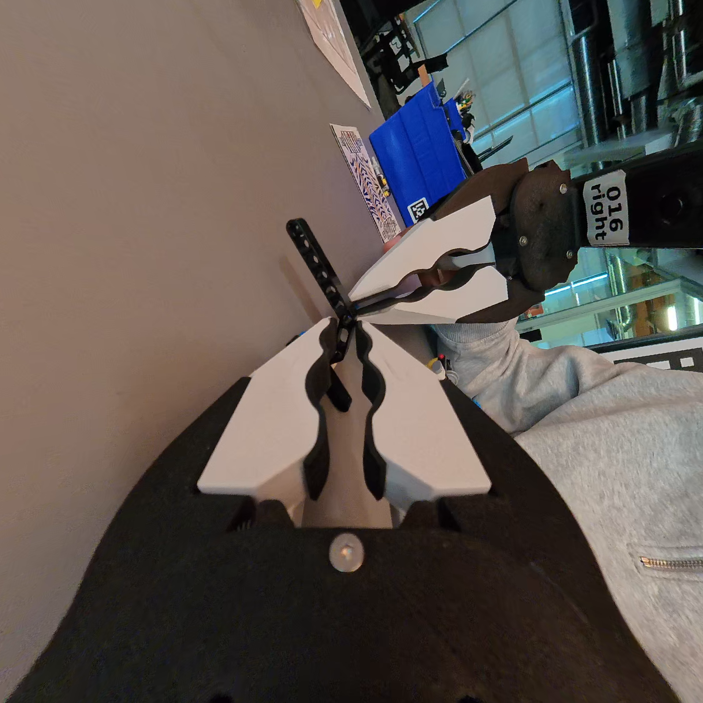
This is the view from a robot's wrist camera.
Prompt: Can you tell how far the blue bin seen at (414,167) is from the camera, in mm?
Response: 433 millimeters.

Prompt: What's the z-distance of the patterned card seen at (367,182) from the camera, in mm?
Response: 365 millimeters.

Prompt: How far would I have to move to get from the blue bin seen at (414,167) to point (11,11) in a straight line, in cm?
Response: 42.9 centimeters.

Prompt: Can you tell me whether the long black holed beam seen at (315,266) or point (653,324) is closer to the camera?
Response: The long black holed beam seen at (315,266).

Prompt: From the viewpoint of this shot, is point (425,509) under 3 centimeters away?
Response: No.

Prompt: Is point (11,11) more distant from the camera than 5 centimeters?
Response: Yes.

